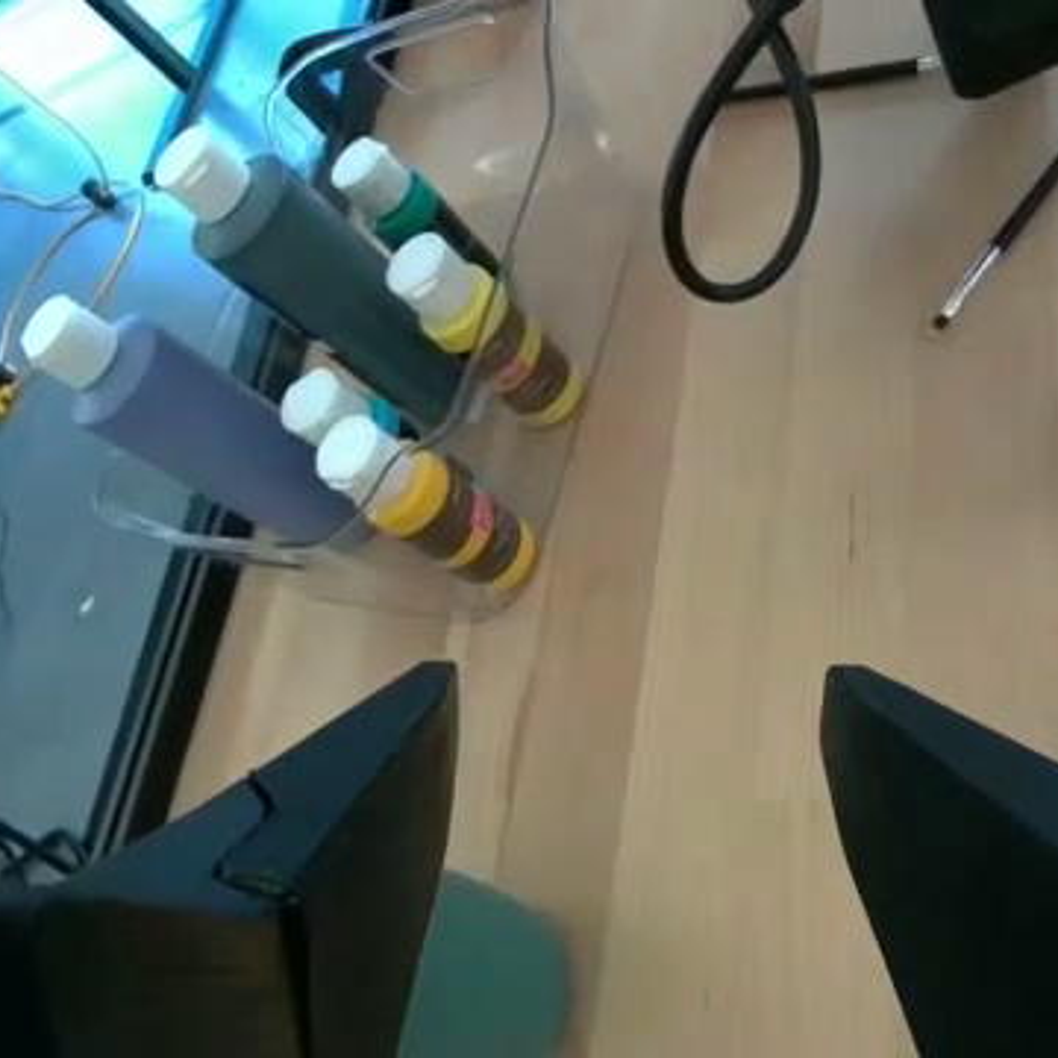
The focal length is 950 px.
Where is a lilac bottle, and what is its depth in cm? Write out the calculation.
Pixel: (166, 407)
Edges: (163, 469), (219, 369)
Size in the image = sqrt((219 - 163)^2 + (469 - 369)^2) = 115 px
True size: about 4.6 cm
Depth = focal length * true size / size in the image = 950 * 4.6 / 115 = 38.0 cm
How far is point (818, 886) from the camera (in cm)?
29.2
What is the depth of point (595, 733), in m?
0.352
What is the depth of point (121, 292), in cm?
250.8
